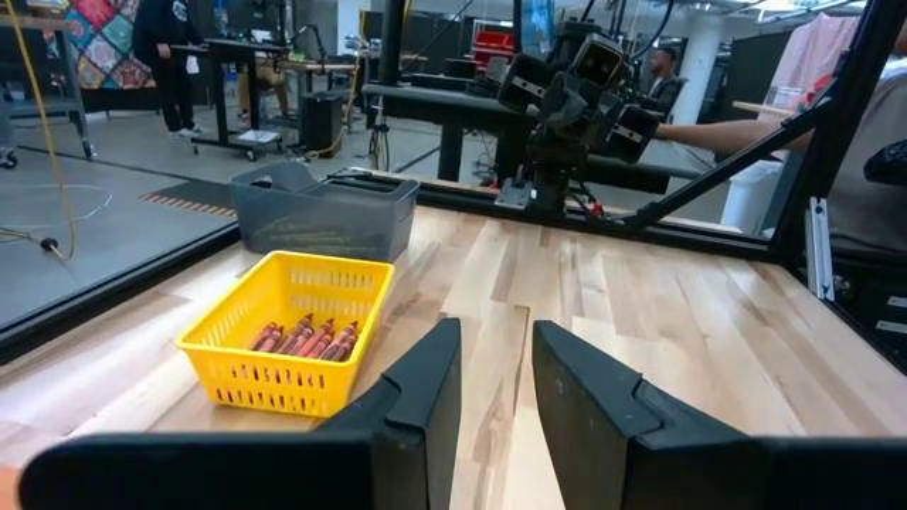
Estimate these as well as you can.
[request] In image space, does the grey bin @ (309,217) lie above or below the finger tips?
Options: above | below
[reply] above
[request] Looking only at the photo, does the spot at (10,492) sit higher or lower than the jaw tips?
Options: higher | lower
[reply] lower
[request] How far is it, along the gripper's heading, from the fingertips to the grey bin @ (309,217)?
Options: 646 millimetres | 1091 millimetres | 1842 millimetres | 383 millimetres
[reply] 383 millimetres
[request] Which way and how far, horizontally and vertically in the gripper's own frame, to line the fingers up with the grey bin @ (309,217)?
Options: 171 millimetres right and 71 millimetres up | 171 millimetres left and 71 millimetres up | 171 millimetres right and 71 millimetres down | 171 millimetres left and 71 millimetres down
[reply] 171 millimetres left and 71 millimetres down
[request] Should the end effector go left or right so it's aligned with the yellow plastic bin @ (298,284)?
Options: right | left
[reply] left
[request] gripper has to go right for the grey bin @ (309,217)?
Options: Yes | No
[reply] No
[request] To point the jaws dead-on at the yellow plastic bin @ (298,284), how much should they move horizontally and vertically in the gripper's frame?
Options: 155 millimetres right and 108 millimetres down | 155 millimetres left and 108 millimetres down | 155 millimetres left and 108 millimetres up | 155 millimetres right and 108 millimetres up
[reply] 155 millimetres left and 108 millimetres down
